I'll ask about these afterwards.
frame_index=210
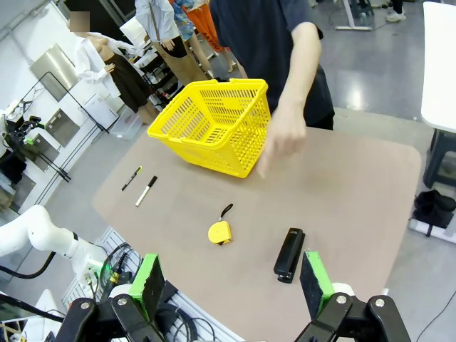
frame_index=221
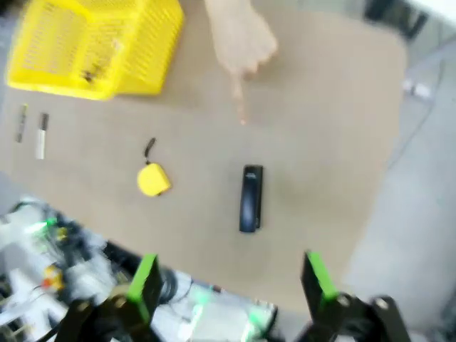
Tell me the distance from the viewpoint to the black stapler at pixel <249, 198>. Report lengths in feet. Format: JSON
{"result_ft": 1.4}
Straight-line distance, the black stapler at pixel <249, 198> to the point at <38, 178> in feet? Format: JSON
{"result_ft": 2.1}
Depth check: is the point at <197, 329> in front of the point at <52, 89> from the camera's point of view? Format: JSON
{"result": false}
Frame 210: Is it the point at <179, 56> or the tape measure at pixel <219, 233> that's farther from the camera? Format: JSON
{"result": "point at <179, 56>"}
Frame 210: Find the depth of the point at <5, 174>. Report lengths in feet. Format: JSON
{"result_ft": 9.2}
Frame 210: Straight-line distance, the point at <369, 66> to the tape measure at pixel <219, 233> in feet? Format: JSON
{"result_ft": 7.8}
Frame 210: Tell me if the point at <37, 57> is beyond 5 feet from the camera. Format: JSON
{"result": true}
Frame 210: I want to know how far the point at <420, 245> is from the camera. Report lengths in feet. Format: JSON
{"result_ft": 3.7}
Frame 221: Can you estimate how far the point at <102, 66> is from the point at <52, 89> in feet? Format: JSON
{"result_ft": 0.7}
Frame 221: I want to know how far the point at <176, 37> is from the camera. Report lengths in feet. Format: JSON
{"result_ft": 1.5}
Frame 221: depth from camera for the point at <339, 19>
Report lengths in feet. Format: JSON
{"result_ft": 1.3}
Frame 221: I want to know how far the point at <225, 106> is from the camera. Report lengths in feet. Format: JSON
{"result_ft": 1.5}
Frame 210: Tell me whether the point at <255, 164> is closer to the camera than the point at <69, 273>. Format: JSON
{"result": true}
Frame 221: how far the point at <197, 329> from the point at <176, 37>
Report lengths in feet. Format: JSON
{"result_ft": 2.2}
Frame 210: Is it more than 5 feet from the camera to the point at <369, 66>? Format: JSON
{"result": true}
